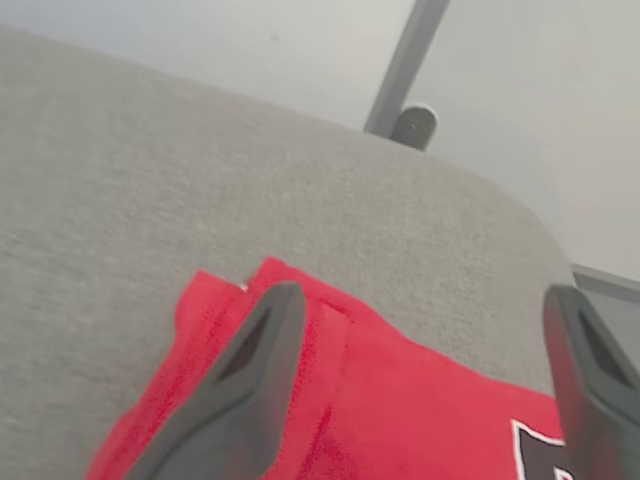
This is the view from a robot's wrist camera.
Q1. What's the range from the camera to the spot at pixel (33, 334)? Report lengths in cm. Answer in JSON.
A1. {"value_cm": 25.3}

Q2. Of the spot at pixel (576, 377) and the spot at pixel (441, 257), which sits deeper in the scene? Answer in JSON.
A2. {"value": "spot at pixel (441, 257)"}

Q3. Verify: the spot at pixel (480, 257) has smaller depth from the camera than the spot at pixel (569, 318). Answer in JSON.
A3. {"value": false}

Q4. So how far is the spot at pixel (222, 405) from the spot at pixel (480, 257)? Report lengths in cm. Answer in JSON.
A4. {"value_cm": 30.8}

Q5. What margin of depth does the spot at pixel (255, 178) have over the spot at pixel (222, 405)? Report lengths in cm. Answer in JSON.
A5. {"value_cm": 26.6}

Q6. So how far is the spot at pixel (441, 257) from the spot at pixel (569, 318)? Report lengths in cm. Answer in JSON.
A6. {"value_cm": 27.4}

Q7. How long would a straight line from the spot at pixel (33, 334) to the spot at pixel (255, 178) be? Report lengths in cm. Answer in JSON.
A7. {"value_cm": 14.1}

